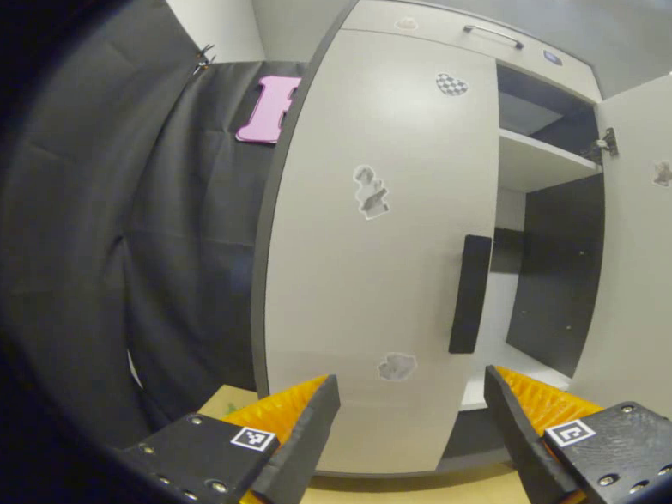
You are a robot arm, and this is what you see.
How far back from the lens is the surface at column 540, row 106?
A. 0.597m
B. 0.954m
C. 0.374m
C
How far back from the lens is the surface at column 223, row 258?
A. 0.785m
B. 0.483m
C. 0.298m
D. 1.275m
A
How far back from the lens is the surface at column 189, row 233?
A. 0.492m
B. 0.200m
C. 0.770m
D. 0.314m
C
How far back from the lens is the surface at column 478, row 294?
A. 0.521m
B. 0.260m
B
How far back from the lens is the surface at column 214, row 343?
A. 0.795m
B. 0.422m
A
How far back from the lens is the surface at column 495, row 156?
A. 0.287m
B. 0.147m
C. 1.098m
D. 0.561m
A
